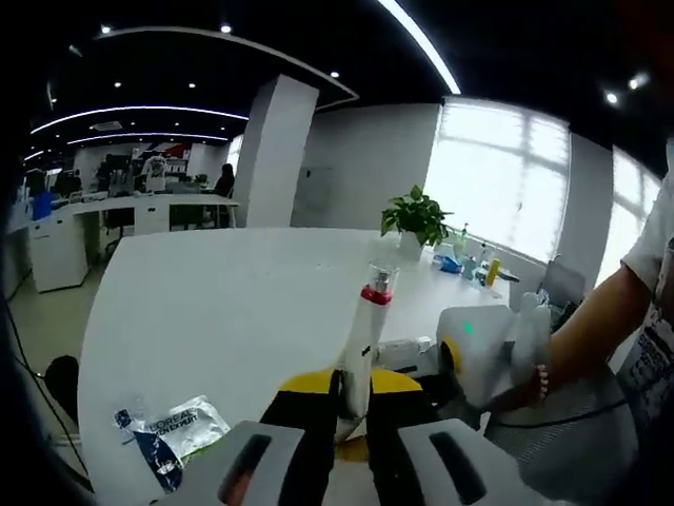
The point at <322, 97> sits two hundred eighty-six centimetres from the camera.
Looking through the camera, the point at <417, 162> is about two hundred thirty-five centimetres away.
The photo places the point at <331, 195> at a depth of three hundred twenty-seven centimetres.
